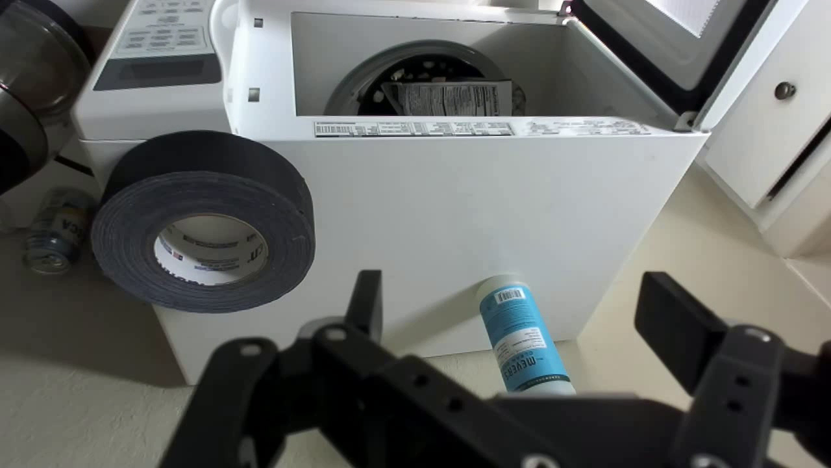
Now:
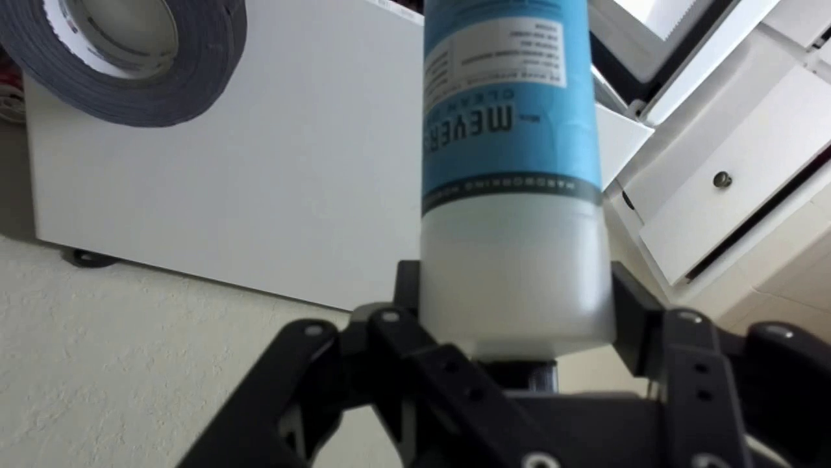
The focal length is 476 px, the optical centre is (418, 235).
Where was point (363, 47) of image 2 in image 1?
[414, 172]
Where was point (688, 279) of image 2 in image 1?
[770, 197]
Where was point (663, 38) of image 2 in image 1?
[695, 33]
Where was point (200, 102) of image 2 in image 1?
[297, 276]
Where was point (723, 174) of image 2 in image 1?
[784, 85]
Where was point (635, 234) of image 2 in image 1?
[701, 160]
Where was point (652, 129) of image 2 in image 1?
[708, 133]
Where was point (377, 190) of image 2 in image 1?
[456, 266]
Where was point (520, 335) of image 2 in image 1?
out of view
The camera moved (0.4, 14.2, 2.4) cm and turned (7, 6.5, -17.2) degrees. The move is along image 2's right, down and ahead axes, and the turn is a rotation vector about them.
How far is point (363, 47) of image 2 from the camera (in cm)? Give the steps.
Same point in image 1: (414, 172)
Lens distortion: small
Corrected for the turn = (414, 172) rotated by (-7, -6.5, 17.2) degrees = (371, 223)
Parallax in y = 223 − 47 = 176 px
Pixels from centre = 223 − 235 = -12 px
Depth = (focal length × move down − pixels from centre × move ahead) ÷ parallax = (476 × 14.2 − (-12) × 2.4) ÷ 176 = (6759.2 − (-28.8)) ÷ 176 = 6788 ÷ 176 = 38.6 cm
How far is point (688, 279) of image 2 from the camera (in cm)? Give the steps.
Same point in image 1: (770, 197)
Lens distortion: small
Corrected for the turn = (770, 197) rotated by (-7, -6.5, 17.2) degrees = (684, 347)
Parallax in y = 347 − 279 = 68 px
Pixels from centre = 347 − 235 = 112 px
Depth = (focal length × move down − pixels from centre × move ahead) ÷ parallax = (476 × 14.2 − 112 × 2.4) ÷ 68 = (6759.2 − 268.8) ÷ 68 = 6490.4 ÷ 68 = 95.4 cm
